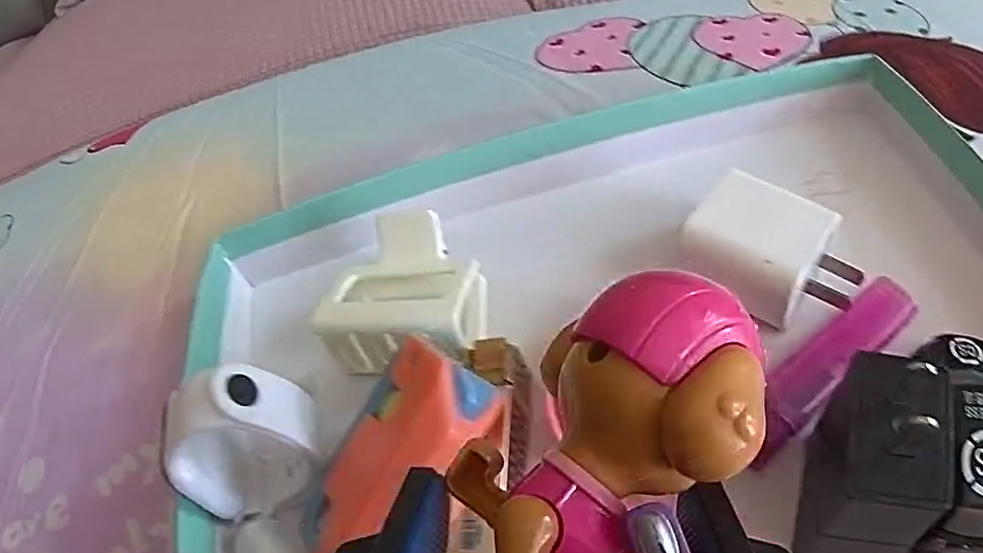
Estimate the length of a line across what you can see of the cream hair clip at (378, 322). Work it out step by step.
Physical size ~ 5.1 cm
Opposite edges: (336, 359), (452, 258)
Apparent size = sqrt((452 - 336)**2 + (359 - 258)**2) = 154 px
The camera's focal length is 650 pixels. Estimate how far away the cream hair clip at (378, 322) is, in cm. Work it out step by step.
Distance from the camera = focal length * physical size / apparent size = 650 * 5.1 / 154 = 21.5 cm
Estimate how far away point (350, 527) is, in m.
0.157
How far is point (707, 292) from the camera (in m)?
0.108
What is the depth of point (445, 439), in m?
0.160
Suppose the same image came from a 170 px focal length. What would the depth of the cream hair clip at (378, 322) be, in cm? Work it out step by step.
Distance from the camera = focal length * physical size / apparent size = 170 * 5.1 / 154 = 5.6 cm
